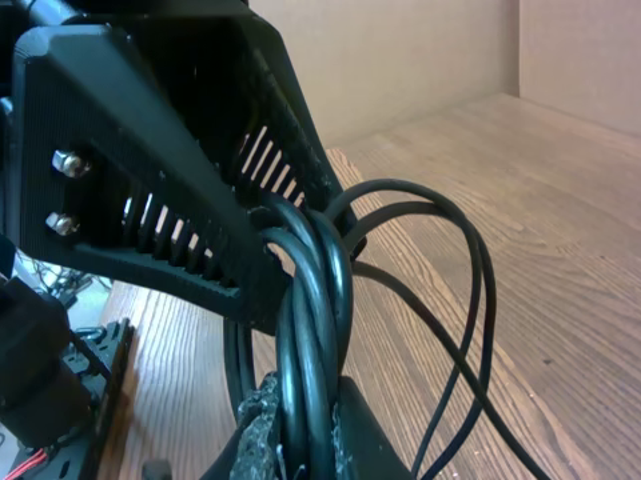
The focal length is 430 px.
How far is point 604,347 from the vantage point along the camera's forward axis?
13.81 inches

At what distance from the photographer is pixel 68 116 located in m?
0.09

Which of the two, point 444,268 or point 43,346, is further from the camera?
point 444,268

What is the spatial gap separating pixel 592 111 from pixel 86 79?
0.81 meters

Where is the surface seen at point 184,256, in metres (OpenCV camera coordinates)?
(-0.035, 0.004, 0.113)

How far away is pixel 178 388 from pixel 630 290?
0.44 m

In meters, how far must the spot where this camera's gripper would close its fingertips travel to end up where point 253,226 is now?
0.04

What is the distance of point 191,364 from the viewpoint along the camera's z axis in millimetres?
458

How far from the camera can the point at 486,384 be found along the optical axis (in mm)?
345

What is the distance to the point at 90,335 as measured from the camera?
1.648ft

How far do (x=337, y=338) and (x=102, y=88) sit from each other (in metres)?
0.07

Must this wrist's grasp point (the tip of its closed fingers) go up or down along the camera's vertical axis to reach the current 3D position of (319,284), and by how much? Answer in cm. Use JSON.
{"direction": "up", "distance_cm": 2.5}

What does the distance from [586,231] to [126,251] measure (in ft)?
1.65

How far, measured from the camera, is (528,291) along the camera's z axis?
0.42 m

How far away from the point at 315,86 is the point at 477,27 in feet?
1.15

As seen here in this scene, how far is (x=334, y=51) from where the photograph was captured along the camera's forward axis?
2.711 ft

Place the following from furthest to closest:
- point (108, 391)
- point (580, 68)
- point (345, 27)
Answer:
1. point (345, 27)
2. point (580, 68)
3. point (108, 391)

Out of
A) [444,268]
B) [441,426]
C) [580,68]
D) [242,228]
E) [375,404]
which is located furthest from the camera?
[580,68]

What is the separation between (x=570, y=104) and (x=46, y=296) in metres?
0.82

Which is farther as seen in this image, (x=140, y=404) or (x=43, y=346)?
(x=140, y=404)

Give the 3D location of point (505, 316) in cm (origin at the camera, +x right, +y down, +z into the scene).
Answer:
(17.3, 7.2, 40.4)

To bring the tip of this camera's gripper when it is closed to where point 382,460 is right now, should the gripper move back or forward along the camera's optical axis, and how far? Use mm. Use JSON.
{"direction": "back", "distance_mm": 36}

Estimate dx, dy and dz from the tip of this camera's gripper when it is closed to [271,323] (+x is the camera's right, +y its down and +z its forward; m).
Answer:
(-0.012, -0.014, 0.013)

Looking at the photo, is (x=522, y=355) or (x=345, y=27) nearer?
(x=522, y=355)

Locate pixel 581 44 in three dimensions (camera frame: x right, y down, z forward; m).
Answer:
(0.417, -0.313, 0.683)

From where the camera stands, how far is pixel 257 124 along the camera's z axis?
133 millimetres

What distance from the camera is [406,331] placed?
42.1 cm
